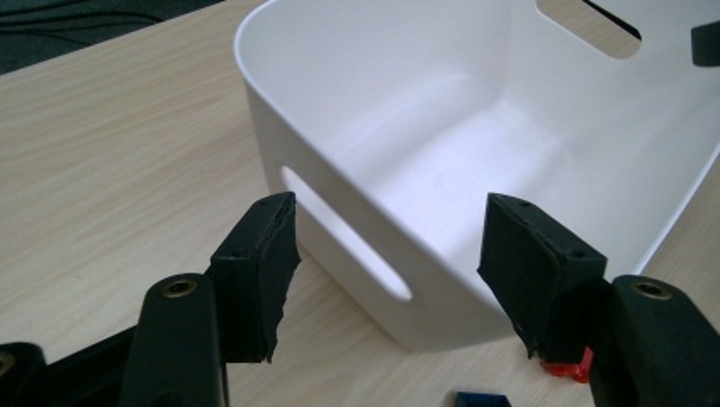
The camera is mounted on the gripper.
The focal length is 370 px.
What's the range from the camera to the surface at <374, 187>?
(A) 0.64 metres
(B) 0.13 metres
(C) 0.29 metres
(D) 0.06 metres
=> C
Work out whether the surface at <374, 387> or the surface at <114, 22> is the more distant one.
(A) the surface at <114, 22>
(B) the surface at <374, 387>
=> A
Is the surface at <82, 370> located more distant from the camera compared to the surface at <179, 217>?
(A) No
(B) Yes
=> A
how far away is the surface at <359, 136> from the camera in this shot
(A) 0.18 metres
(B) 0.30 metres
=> B
